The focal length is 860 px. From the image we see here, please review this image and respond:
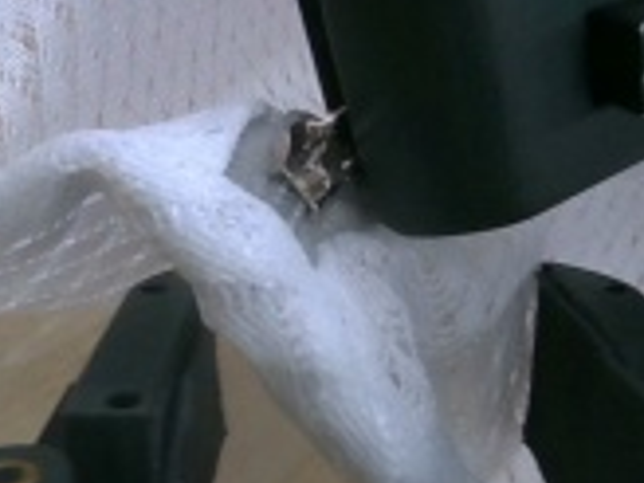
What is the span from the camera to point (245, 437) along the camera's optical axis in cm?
14.7

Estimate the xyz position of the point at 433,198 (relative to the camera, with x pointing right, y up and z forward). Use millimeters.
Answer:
(10, 4, 80)

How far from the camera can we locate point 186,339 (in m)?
0.086

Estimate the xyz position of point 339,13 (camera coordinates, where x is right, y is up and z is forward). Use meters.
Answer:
(0.001, 0.020, 0.075)

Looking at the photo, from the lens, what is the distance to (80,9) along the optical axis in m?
0.154

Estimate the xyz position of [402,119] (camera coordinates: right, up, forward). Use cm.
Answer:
(0.7, 1.1, 7.7)

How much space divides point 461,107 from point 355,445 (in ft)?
0.121

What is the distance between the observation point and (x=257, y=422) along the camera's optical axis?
15.0cm

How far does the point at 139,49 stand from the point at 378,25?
0.318ft

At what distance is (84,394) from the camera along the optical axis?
74 millimetres

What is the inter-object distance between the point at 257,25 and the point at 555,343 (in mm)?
112

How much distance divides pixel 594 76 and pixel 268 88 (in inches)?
4.26

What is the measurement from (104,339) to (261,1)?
0.116m

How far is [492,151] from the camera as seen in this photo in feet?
0.250

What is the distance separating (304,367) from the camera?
0.086 metres

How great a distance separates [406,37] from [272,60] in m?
0.112

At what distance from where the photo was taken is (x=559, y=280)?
3.73 inches

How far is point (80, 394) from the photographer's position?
74 millimetres
